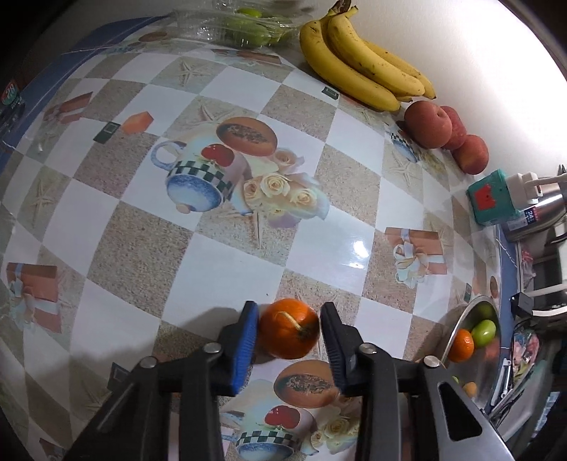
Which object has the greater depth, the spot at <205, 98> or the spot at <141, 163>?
spot at <205, 98>
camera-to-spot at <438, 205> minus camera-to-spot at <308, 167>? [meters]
0.051
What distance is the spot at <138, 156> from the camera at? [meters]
0.132
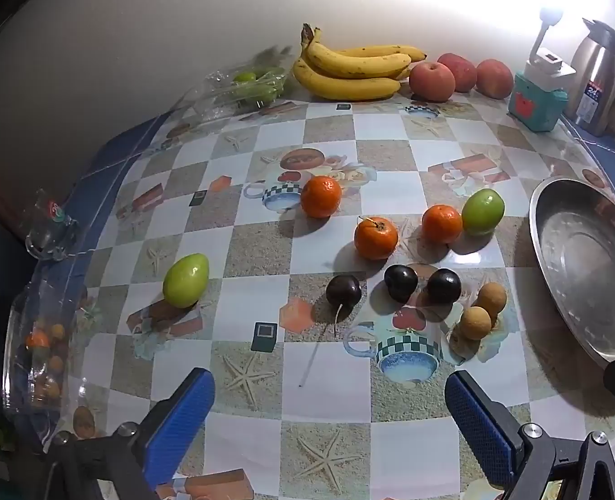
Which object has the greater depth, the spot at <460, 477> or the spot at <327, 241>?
spot at <327, 241>
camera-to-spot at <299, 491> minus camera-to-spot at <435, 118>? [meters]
-0.194
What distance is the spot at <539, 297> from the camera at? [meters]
0.187
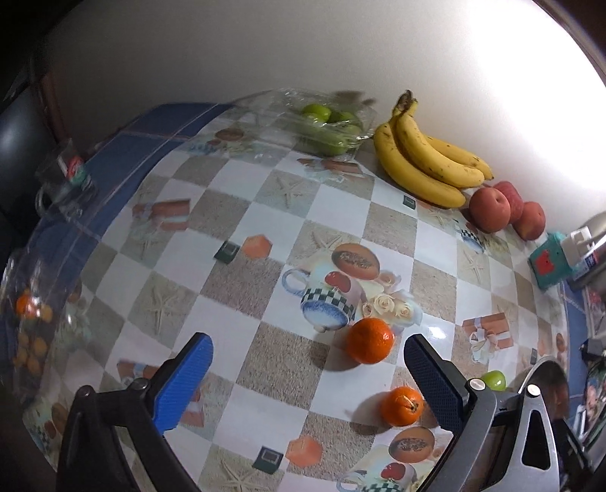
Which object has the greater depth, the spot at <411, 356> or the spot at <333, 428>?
spot at <333, 428>
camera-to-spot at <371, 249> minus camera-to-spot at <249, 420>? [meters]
0.091
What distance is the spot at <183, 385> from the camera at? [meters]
0.075
